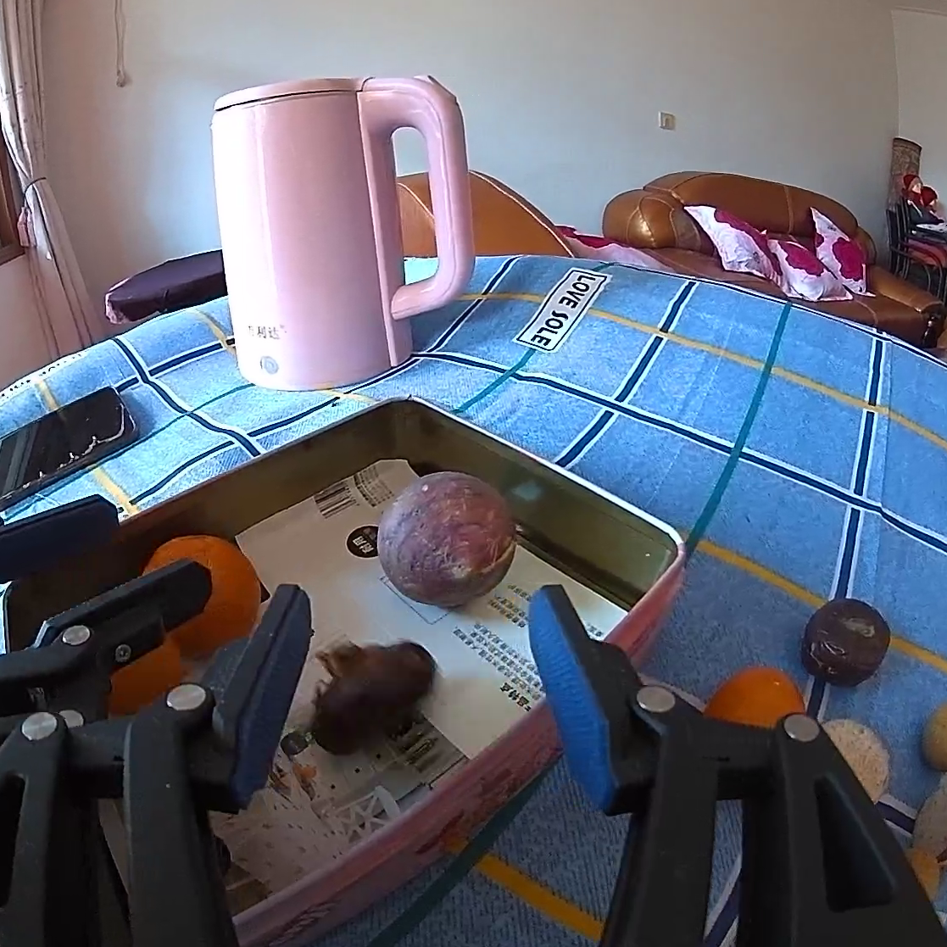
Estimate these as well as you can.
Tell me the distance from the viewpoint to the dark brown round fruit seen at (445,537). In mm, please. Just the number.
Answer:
168
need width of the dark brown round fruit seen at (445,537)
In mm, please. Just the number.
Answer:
48
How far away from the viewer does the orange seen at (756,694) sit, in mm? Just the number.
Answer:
116
